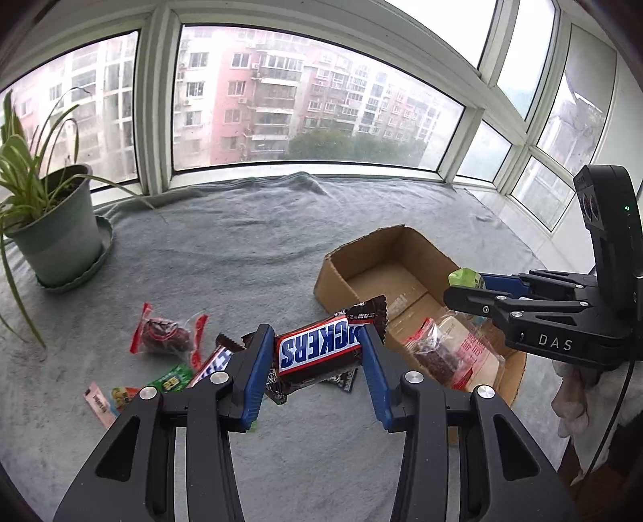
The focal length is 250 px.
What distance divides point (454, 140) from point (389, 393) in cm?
90.8

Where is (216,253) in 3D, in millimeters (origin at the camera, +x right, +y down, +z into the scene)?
(-132, -18, 306)

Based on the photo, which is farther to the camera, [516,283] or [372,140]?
[372,140]

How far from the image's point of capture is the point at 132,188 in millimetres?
337

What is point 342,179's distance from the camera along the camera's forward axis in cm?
55.5

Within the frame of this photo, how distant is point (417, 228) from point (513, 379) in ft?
1.152

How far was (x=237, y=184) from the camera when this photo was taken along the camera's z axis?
0.427 meters

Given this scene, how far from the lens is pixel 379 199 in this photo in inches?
20.90

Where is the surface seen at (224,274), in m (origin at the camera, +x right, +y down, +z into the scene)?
(-0.112, 0.009, 0.286)

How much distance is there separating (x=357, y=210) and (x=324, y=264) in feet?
0.822

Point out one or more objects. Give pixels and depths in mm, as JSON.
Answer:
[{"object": "gray blanket", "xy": [241, 249], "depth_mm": 322}]

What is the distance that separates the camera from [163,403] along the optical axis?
0.204 ft

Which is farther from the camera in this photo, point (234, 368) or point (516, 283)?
point (516, 283)

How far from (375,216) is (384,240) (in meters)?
0.153

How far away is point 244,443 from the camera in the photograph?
6.43 inches

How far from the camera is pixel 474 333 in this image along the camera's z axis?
0.239m

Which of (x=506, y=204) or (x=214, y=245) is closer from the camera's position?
(x=214, y=245)

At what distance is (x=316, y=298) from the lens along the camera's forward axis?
11.53 inches
